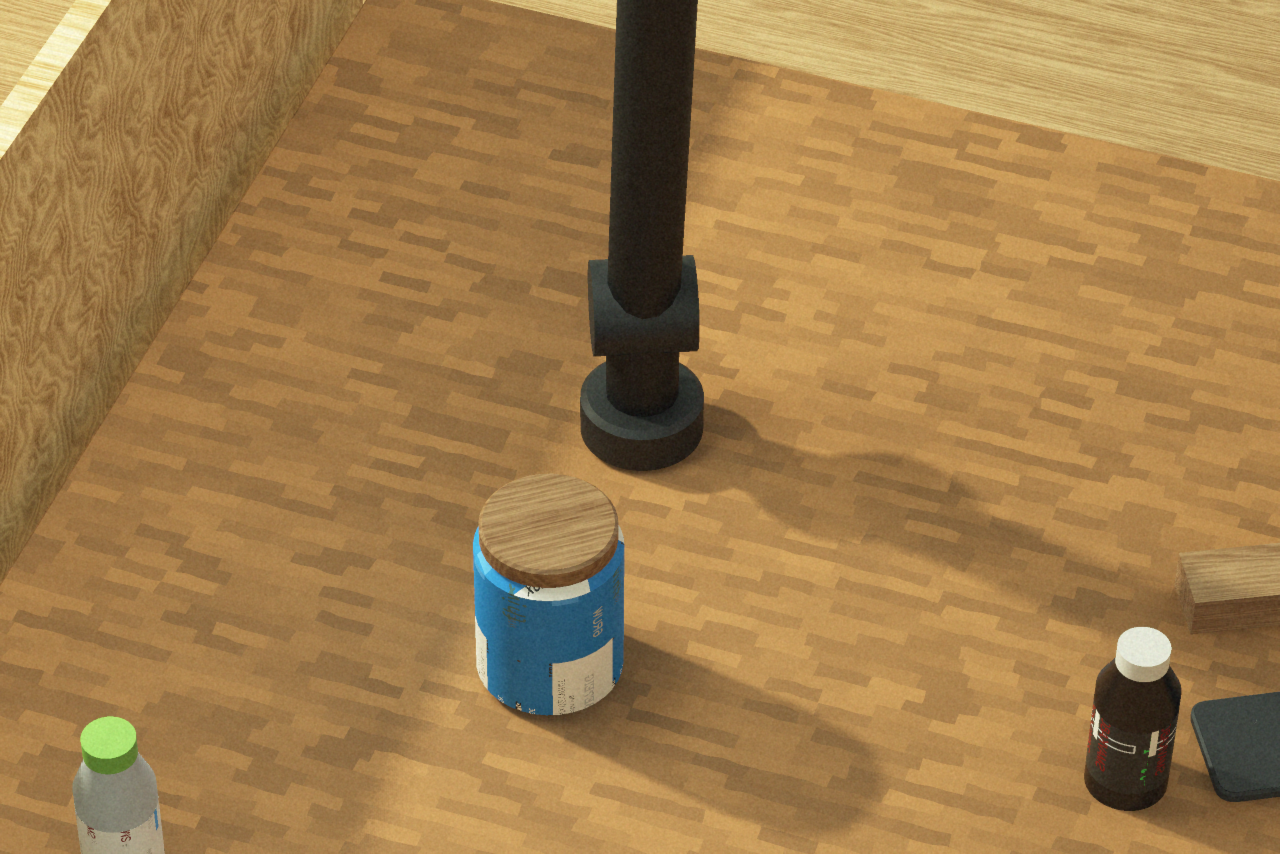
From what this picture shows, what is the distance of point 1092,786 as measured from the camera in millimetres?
2376

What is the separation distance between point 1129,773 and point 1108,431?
1.018 feet

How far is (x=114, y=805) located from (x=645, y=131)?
1.565 feet

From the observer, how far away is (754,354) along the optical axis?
263.7 centimetres

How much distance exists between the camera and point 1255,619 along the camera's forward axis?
246.8 centimetres

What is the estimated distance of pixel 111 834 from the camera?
225.6 centimetres

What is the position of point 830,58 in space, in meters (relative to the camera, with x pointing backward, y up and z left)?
(-4.101, 0.365, -0.189)

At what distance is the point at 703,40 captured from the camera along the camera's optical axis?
4.119 m

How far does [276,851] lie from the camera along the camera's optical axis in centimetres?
234.6

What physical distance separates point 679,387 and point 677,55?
0.344 meters

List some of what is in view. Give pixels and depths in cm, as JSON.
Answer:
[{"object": "jar", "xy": [549, 594], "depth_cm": 234.3}]

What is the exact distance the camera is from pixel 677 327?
2.488m

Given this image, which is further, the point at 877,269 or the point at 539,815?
the point at 877,269

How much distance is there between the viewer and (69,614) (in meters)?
2.474

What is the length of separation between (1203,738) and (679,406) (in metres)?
0.390

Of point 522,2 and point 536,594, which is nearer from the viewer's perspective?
point 536,594

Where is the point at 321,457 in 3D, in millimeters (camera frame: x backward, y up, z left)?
(-2569, -19, 198)

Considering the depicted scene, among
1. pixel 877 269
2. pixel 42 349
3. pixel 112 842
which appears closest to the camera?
pixel 112 842
